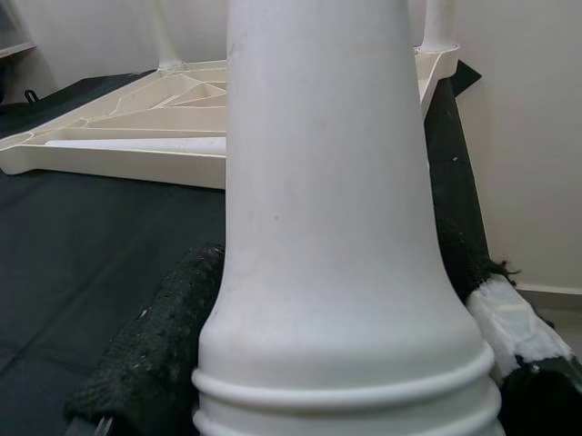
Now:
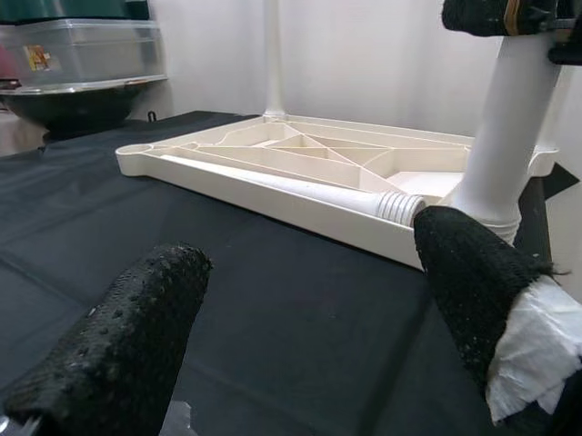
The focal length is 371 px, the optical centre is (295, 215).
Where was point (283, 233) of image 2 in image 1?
[198, 199]
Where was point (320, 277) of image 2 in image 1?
hidden
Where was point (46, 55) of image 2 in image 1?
out of view
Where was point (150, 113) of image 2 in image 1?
[27, 92]
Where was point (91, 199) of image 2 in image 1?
out of view
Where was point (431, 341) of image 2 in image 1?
hidden
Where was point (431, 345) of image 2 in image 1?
hidden
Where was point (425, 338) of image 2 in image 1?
hidden
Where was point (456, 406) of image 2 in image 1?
hidden
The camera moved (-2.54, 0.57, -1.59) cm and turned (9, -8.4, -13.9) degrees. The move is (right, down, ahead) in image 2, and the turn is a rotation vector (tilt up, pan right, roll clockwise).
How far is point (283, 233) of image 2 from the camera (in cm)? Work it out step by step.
Same point in image 1: (198, 199)
Lens distortion: small
Without the rotation = (198, 199) rotated by (-9, 8.4, 13.9) degrees = (253, 241)
Parallax in x = 253 − 283 = -30 px
Pixels from centre = 253 − 295 = -42 px
Depth = (focal length × move right − pixels from centre × move ahead) / parallax = (371 × (-2.54) − (-42) × (-1.59)) / (-30) = (-942.34 − 66.78) / (-30) = -1009.12 / (-30) = 33.6 cm
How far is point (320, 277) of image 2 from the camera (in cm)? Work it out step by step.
Same point in image 1: hidden, so can't triangulate
Depth by eye ≈ 27.7 cm
